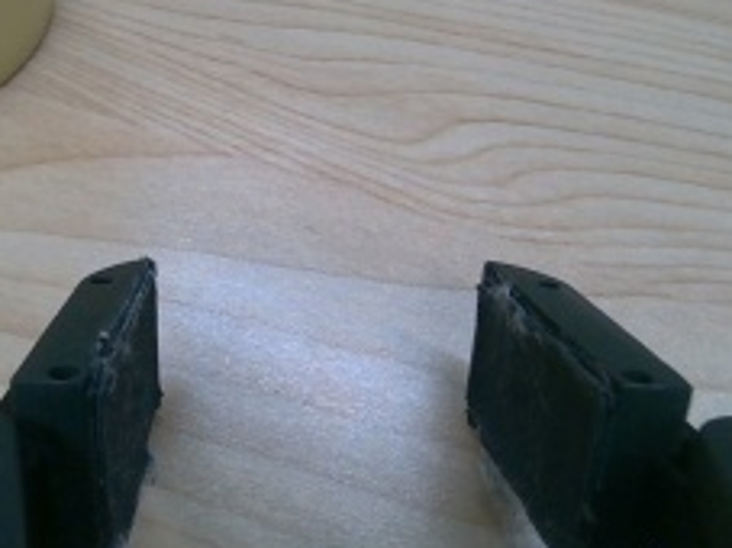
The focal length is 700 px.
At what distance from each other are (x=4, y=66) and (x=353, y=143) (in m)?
0.07

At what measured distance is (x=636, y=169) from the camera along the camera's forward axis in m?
0.14

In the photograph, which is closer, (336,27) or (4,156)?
(4,156)

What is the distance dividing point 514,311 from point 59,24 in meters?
0.12

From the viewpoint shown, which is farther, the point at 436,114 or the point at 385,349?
the point at 436,114

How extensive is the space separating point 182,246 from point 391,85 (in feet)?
0.18

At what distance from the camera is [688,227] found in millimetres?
134

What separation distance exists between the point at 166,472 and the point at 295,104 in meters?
0.08

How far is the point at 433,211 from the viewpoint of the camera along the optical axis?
130mm

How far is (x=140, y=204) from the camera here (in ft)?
0.41

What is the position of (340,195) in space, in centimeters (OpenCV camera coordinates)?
(-0.5, -1.4, 13.0)

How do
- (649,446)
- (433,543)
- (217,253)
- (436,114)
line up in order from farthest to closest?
(436,114)
(217,253)
(433,543)
(649,446)

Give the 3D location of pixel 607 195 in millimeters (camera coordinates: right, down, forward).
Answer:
(43, -14, 136)

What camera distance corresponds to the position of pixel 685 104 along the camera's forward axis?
150mm

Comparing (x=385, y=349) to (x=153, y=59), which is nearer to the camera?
(x=385, y=349)

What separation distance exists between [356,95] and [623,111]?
53 mm

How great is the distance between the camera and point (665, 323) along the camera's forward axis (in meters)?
0.12

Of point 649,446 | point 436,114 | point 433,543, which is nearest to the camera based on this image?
point 649,446

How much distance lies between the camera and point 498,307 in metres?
0.09

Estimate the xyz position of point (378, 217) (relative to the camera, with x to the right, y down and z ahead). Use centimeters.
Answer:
(0.2, -1.0, 12.8)

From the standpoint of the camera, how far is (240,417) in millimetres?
106

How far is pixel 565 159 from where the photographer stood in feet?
0.46

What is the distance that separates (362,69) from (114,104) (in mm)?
52
